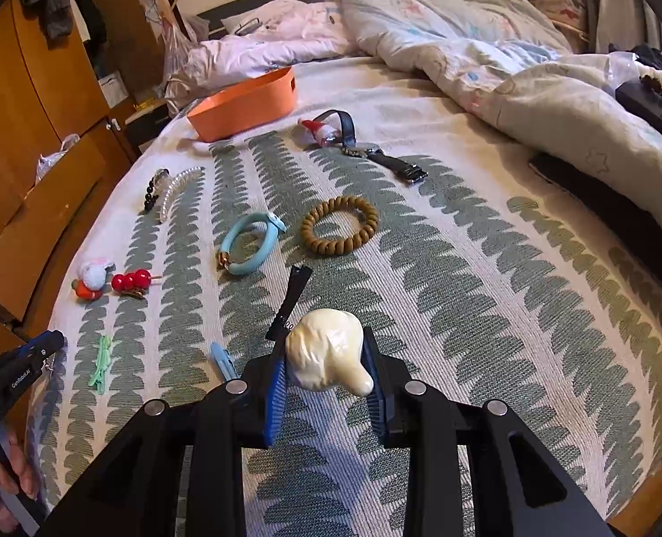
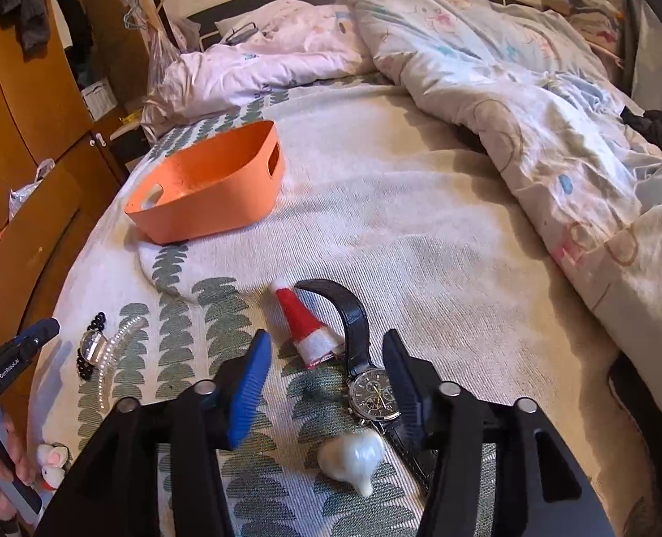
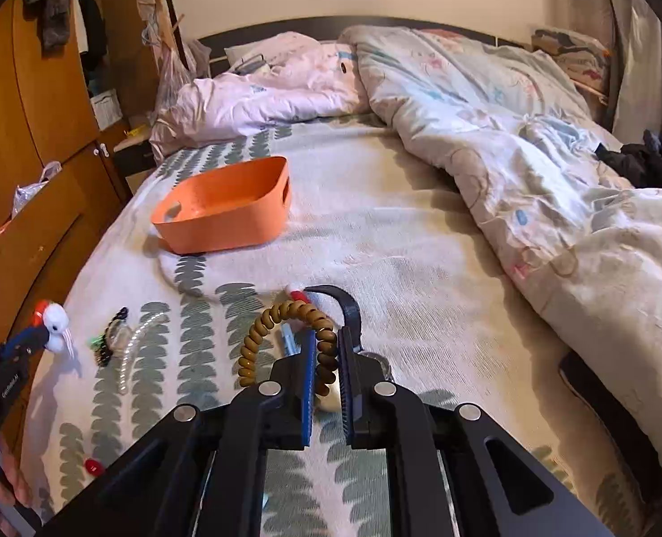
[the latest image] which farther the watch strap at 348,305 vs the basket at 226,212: the basket
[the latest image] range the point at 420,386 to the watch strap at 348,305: 9.2 cm
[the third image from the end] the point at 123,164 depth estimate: 122.8 cm
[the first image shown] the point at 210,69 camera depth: 67.7 cm
